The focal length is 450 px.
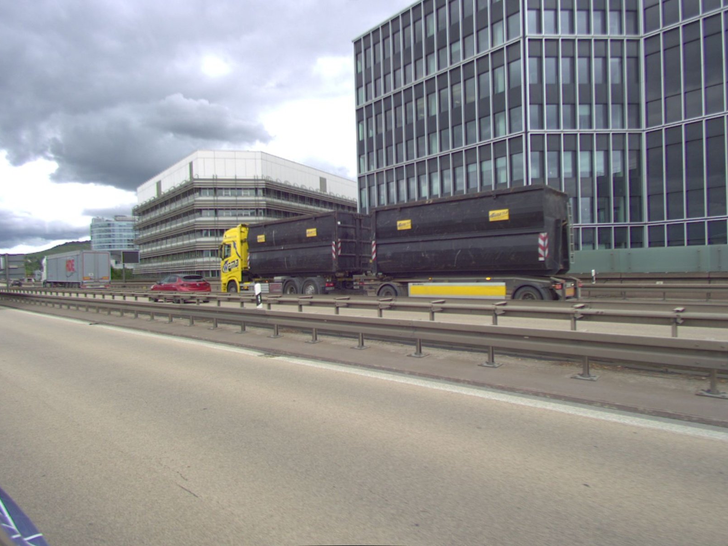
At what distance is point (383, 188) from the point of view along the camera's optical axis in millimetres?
54523

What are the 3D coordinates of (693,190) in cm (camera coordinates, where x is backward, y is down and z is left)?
(-4007, -697, -2872)

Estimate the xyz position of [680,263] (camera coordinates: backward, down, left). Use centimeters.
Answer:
(-1817, -36, -1253)

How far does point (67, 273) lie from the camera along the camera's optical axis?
44.8 metres

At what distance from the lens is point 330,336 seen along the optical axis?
10.1 m

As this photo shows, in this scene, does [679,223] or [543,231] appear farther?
[679,223]

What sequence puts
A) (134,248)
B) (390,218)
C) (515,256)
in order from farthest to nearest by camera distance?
1. (134,248)
2. (390,218)
3. (515,256)

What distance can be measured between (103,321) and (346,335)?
1084 centimetres

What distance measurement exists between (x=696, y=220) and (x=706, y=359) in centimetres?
4328

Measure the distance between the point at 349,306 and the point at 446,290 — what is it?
5.42 m

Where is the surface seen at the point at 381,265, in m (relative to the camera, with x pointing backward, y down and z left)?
(-18.56, -0.31, -0.72)

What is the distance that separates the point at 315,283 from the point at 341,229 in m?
2.72

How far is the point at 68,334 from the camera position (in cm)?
1316

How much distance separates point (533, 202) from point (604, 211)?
1.93 meters

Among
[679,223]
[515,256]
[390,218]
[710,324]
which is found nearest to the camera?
[710,324]

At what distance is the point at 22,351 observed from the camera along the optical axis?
32.5ft

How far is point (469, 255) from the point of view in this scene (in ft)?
48.3

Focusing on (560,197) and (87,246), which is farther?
(87,246)

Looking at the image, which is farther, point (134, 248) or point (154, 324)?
point (134, 248)

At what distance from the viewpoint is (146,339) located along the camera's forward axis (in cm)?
1154

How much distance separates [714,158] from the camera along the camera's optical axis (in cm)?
3893

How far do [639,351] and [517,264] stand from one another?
8873 mm

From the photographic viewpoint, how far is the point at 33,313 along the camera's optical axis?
21890 millimetres
